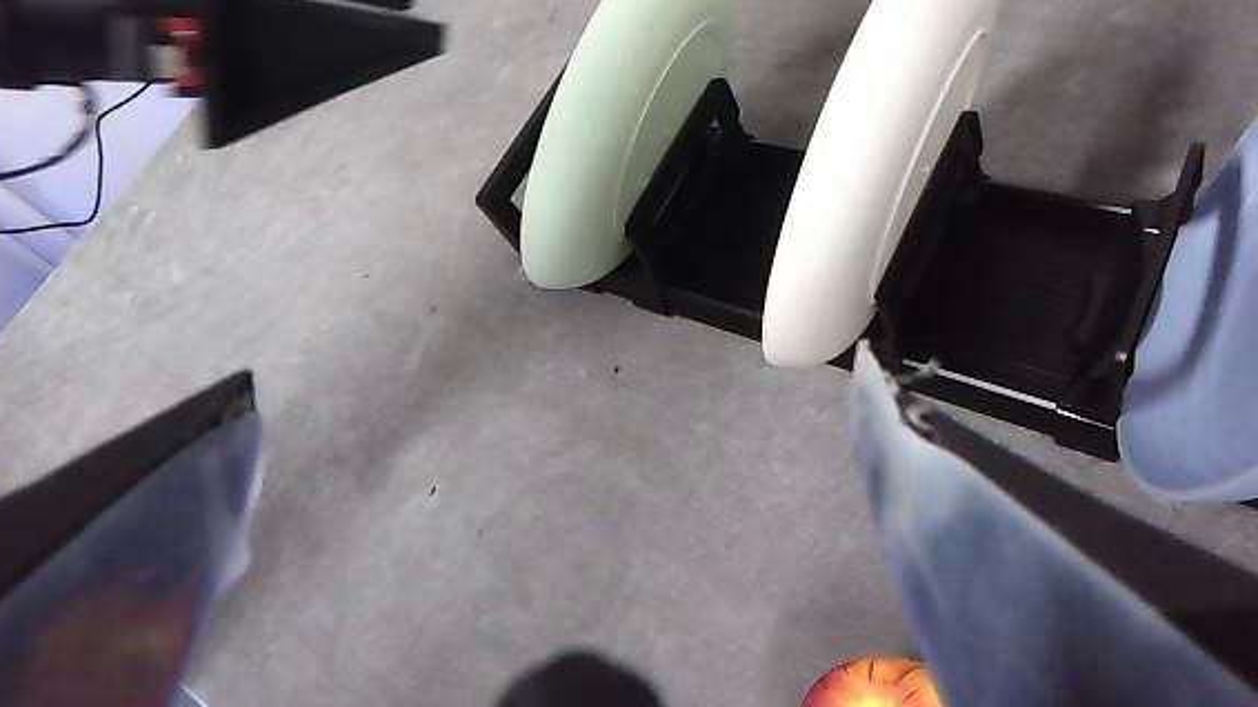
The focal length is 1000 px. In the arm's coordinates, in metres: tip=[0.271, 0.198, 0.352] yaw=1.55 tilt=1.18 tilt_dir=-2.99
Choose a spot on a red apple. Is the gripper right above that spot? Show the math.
Red apple: pixel (870, 699)
Where the gripper would land: below the image
Offset right in the image ≈ 0.000 m
Offset up in the image ≈ 0.048 m
Image right, in the arm's axes = (cos(yaw), sin(yaw)) = (cos(1.55), sin(1.55)) = (0.021, 1.000)
Image up, in the arm's axes = (-sin(yaw), cos(yaw)) = (-1.000, 0.021)
Move = offset right × image right + offset up × image up = 0.000 × (0.021, 1.000) + 0.048 × (-1.000, 0.021) = (-0.048, 0.001) m
New position = tip + move = (0.271, 0.198) + (-0.048, 0.001) = (0.223, 0.199) m
Distance to move = √((-0.048)² + 0.001²) = 0.048 m
Lined up (within 0.02 m)? 0.048 ≥ 0.02, so no
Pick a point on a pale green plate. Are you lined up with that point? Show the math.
Pale green plate: pixel (647, 54)
Where the gripper would land: below the image
Offset right in the image ≈ -0.024 m
Offset up in the image ≈ 0.272 m
Image right, in the arm's axes = (cos(yaw), sin(yaw)) = (cos(1.55), sin(1.55)) = (0.021, 1.000)
Image up, in the arm's axes = (-sin(yaw), cos(yaw)) = (-1.000, 0.021)
Move = offset right × image right + offset up × image up = -0.024 × (0.021, 1.000) + 0.272 × (-1.000, 0.021) = (-0.273, -0.018) m
New position = tip + move = (0.271, 0.198) + (-0.273, -0.018) = (-0.002, 0.180) m
Distance to move = √((-0.273)² + (-0.018)²) = 0.274 m
Lined up (within 0.02 m)? 0.274 ≥ 0.02, so no
